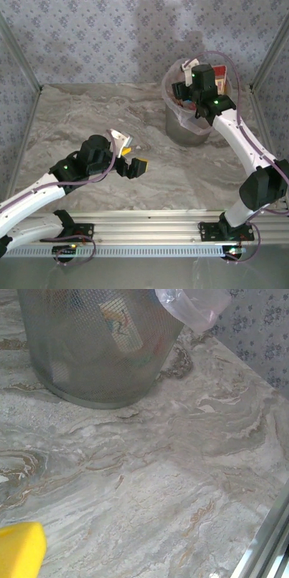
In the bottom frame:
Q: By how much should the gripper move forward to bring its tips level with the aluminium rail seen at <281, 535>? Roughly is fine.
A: Looks like 23 centimetres.
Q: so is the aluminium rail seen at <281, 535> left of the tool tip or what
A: No
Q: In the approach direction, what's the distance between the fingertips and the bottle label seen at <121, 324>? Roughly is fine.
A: About 25 centimetres.
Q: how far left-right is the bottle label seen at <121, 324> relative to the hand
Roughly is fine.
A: That's 5 centimetres left.
